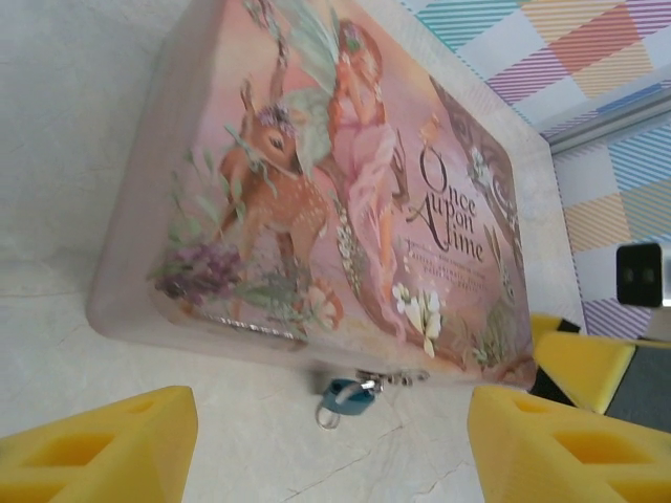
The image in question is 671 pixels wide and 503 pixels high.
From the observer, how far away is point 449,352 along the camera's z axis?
0.643 ft

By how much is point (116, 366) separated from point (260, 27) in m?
0.150

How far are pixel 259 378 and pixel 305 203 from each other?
0.372ft

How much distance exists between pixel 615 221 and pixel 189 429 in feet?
2.619

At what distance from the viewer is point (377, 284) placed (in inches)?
6.72

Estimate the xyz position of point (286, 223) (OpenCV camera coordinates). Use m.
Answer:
(-0.015, -0.010, 0.142)

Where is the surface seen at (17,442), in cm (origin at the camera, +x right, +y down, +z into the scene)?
(-5.0, 3.1, 6.6)

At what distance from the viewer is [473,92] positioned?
1.746ft

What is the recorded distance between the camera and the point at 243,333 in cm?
12.4

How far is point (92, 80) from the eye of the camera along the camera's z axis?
0.194 meters

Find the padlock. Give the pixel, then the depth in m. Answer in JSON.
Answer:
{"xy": [347, 396], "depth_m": 0.217}

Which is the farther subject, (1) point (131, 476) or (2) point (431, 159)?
(2) point (431, 159)

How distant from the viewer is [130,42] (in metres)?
0.212

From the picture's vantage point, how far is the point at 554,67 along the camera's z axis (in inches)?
23.07

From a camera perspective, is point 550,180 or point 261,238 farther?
point 550,180

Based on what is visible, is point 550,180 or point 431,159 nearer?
point 431,159

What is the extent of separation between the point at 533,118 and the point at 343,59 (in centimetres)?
63.1

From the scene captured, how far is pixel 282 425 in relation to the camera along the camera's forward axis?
22.2 cm
